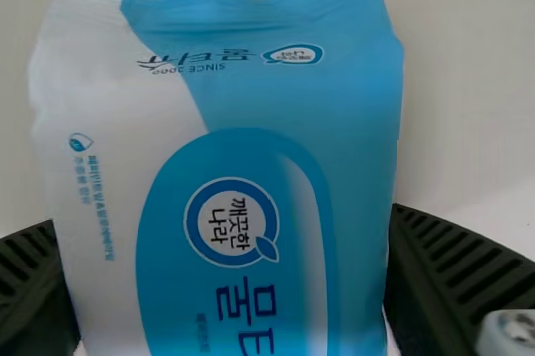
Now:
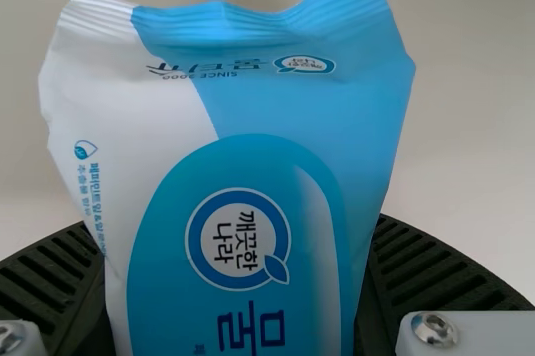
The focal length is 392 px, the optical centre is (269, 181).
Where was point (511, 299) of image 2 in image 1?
on the gripper
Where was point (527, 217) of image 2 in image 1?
out of view
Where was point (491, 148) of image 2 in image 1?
out of view
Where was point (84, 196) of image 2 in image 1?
moved
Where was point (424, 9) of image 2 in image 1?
out of view
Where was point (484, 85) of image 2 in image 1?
out of view
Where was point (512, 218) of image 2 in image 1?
out of view
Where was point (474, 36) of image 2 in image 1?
out of view
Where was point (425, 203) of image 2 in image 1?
out of view
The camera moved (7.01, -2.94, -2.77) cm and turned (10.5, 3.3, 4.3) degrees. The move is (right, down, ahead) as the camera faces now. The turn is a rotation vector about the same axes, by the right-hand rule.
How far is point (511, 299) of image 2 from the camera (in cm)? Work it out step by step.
Same point in image 1: it moves with the camera, so can't triangulate
Estimated depth: about 7.7 cm
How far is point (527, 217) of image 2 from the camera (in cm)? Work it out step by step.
Same point in image 1: out of view, so can't triangulate
Estimated depth: about 18.1 cm
